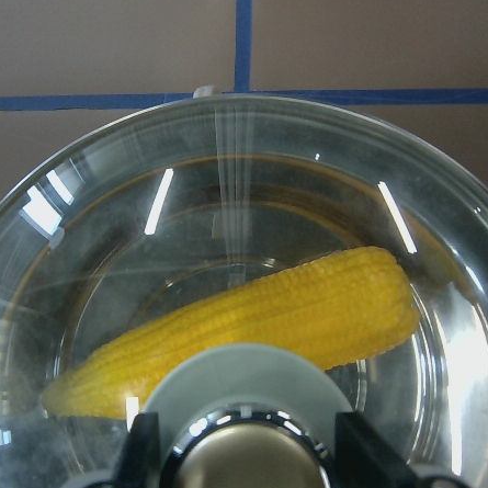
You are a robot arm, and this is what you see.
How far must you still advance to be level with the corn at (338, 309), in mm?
62 mm
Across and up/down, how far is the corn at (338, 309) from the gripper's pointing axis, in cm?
right 4.3 cm and up 2.7 cm
